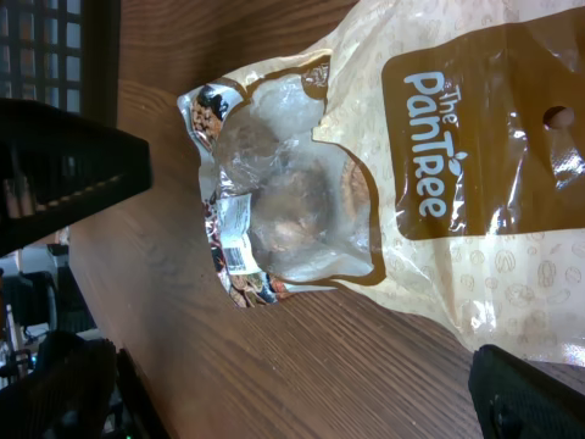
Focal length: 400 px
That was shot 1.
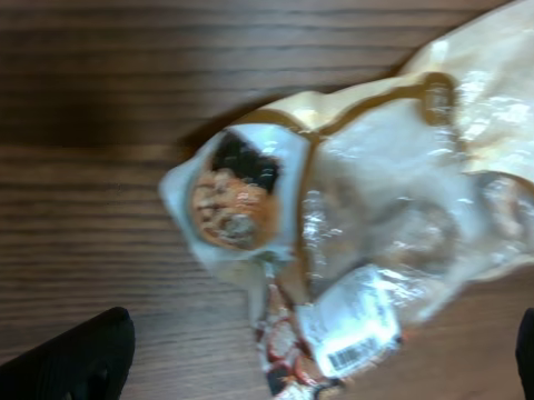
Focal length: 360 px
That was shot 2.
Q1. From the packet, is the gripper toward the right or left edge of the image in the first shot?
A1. left

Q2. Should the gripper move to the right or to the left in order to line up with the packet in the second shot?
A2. right

